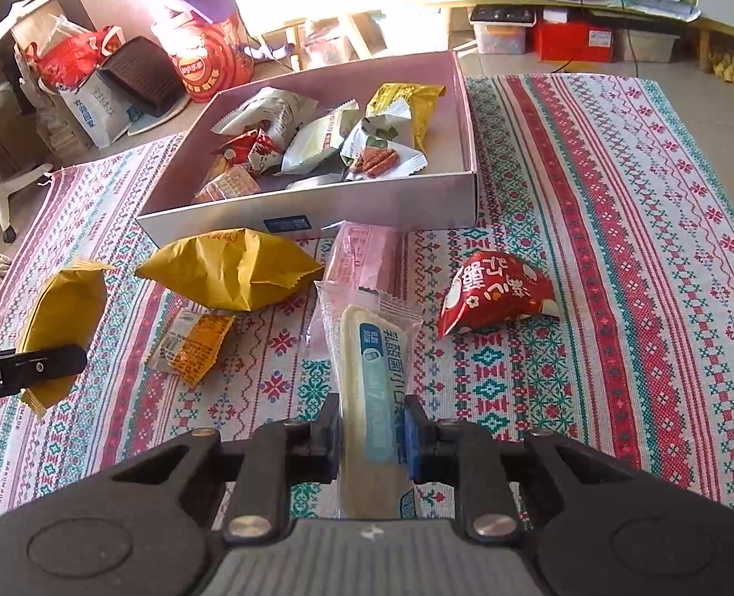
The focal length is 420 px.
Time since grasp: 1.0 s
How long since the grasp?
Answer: It has been 1.0 s since the grasp.
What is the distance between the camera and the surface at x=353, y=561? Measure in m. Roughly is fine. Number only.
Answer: 0.05
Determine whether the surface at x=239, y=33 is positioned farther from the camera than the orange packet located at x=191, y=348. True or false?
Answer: true
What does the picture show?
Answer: A black gripper holds a clear-wrapped snack over a patterned tablecloth, with other snack packets scattered around and inside an open box.
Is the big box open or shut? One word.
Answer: Open
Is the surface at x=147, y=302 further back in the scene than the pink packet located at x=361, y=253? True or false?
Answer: true
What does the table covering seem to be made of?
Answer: It seems to be made of woven fabric.
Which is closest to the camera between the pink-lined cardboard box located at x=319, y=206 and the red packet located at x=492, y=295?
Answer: red packet
